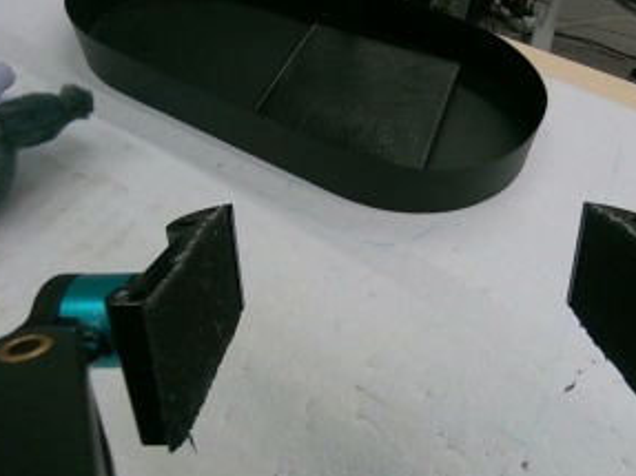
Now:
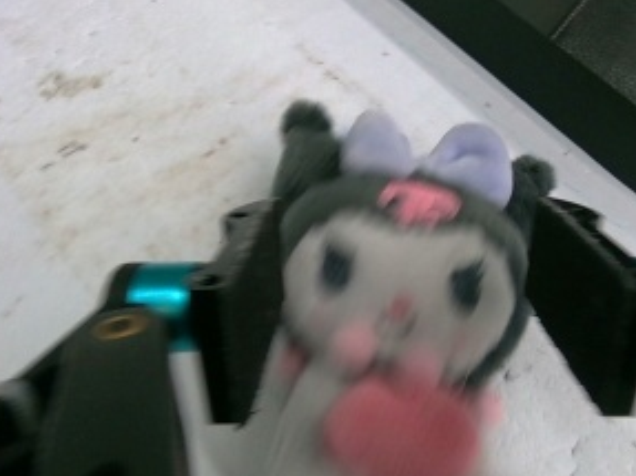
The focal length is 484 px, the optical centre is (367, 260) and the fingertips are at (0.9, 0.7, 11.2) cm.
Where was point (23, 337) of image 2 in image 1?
out of view
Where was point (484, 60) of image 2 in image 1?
[214, 132]
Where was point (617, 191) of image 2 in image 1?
[333, 203]
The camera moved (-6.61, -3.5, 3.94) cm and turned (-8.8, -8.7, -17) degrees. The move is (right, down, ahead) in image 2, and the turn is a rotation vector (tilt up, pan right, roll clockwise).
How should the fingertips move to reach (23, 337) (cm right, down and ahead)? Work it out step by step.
Same point in image 1: out of view, so can't triangulate
Depth ≈ 13.7 cm
Right of the camera ≈ -9.9 cm
Down from the camera ≈ 2.2 cm
Offset = (right, down, depth) - fingertips = (-9.9, 2.2, 13.7) - (0.9, 0.7, 11.2) = (-10.8, 1.5, 2.5) cm
Between the fingers? no
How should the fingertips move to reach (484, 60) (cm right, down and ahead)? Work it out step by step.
Same point in image 1: (214, 132)
Lens distortion: small
Corrected for the turn = (214, 132) rotated by (8.8, 8.7, 17) degrees = (340, 24)
Shift in x = 340 - 484 = -144 px
Pixels from centre = 340 - 367 = -27 px
Depth = (focal length · move right - pixels from centre · move ahead) / shift = (484 · (-6.61) - (-27) · 3.94) / (-144) = (-3199.24 - (-106.38)) / (-144) = -3092.86 / (-144) = 21.5 cm
Right of the camera = (x - centre x) · depth / focal length = (484 - 367) · 21.5 / 484 = 5.2 cm
Down from the camera = (y - centre y) · depth / focal length = (60 - 260) · 21.5 / 484 = -8.9 cm
Offset = (right, down, depth) - fingertips = (5.2, -8.9, 21.5) - (0.9, 0.7, 11.2) = (4.3, -9.6, 10.3) cm
Between the fingers? no
